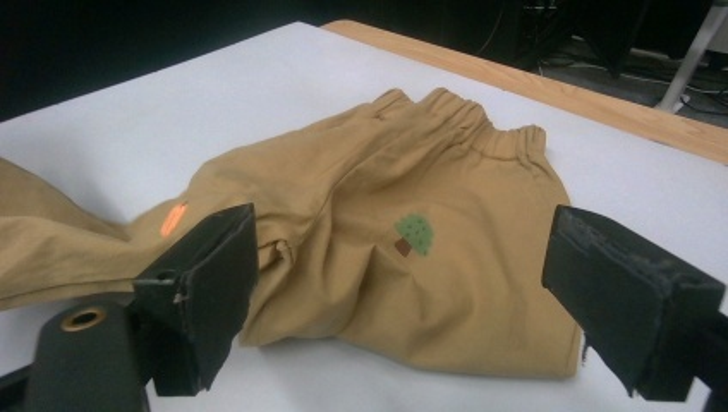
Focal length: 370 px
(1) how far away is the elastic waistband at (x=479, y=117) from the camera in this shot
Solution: It's roughly 32.2 centimetres from the lens.
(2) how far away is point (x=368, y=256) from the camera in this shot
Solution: It's roughly 19.7 centimetres from the lens.
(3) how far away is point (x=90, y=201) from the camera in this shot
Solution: It's roughly 32.6 centimetres from the lens.
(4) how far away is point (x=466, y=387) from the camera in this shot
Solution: It's roughly 19.0 centimetres from the lens.
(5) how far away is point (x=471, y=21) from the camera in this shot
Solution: It's roughly 148.4 centimetres from the lens.
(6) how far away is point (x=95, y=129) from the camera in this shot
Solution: It's roughly 42.1 centimetres from the lens.
